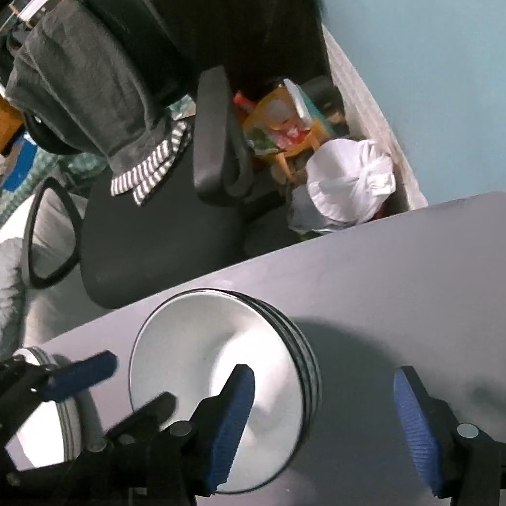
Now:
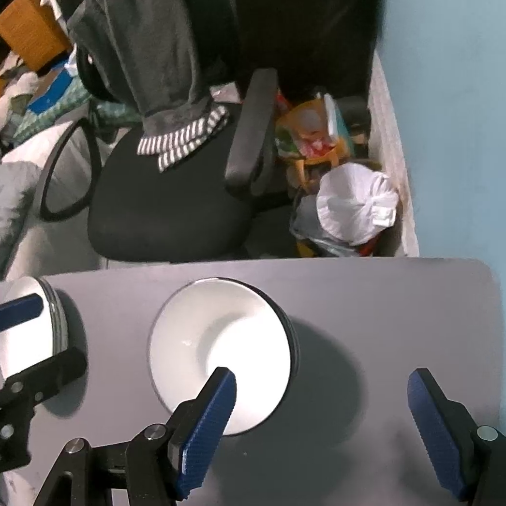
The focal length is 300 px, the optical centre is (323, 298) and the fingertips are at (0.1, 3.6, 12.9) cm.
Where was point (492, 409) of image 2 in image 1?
out of view
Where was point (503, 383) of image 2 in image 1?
out of view
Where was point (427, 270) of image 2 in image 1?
[443, 216]
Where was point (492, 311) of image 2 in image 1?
out of view
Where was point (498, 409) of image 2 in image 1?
out of view
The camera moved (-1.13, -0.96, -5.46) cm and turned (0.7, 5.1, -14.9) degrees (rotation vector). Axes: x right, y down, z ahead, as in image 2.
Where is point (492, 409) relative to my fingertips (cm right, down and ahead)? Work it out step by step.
In image 1: out of view, so can't triangulate
Depth ≈ 25.4 cm
Right of the camera ≈ 17.2 cm
Down from the camera ≈ 11.2 cm
Offset = (right, down, depth) - fingertips = (17.2, 11.2, 25.4) - (0.1, 3.6, 12.9) = (17.1, 7.6, 12.5) cm
Between the fingers? no
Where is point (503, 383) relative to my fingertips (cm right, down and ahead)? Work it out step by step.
In image 1: out of view, so can't triangulate
Depth ≈ 25.7 cm
Right of the camera ≈ 18.4 cm
Down from the camera ≈ 8.7 cm
Offset = (right, down, depth) - fingertips = (18.4, 8.7, 25.7) - (0.1, 3.6, 12.9) = (18.3, 5.1, 12.8) cm
Between the fingers? no
